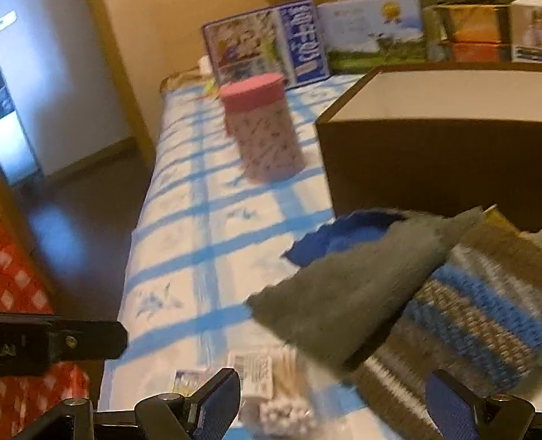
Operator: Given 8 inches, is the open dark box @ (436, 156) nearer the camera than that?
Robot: Nope.
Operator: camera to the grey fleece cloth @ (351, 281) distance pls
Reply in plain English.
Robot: Roughly 11.5 inches.
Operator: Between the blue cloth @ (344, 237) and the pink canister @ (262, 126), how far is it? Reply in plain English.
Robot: roughly 10.2 inches
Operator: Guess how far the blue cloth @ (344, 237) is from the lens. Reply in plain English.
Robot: 13.4 inches, roughly.
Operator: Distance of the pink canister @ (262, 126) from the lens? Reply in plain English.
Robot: It's roughly 21.5 inches from the lens.
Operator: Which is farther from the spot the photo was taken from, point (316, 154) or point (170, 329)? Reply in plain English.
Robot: Probably point (316, 154).
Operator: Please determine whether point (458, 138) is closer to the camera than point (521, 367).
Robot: Nope.
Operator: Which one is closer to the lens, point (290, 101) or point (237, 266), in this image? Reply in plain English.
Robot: The nearer one is point (237, 266).
